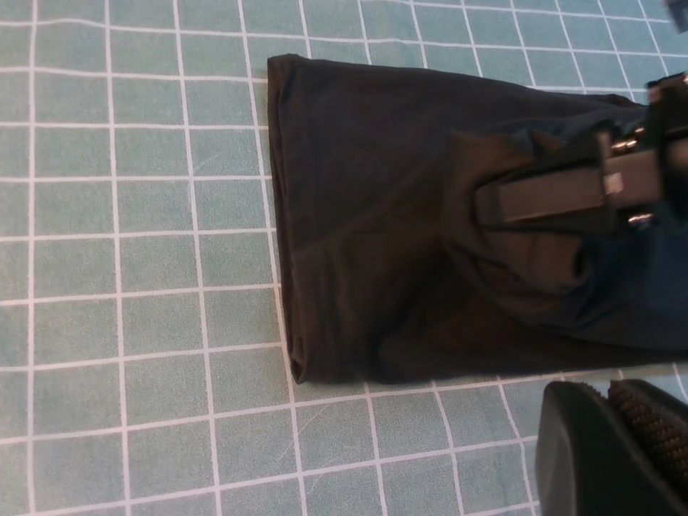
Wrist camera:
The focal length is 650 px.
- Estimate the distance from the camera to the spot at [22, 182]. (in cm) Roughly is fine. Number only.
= 40
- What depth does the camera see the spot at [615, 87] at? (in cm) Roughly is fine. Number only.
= 56
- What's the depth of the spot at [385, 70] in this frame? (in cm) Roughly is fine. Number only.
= 49
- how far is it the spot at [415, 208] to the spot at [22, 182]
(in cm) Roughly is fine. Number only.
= 25
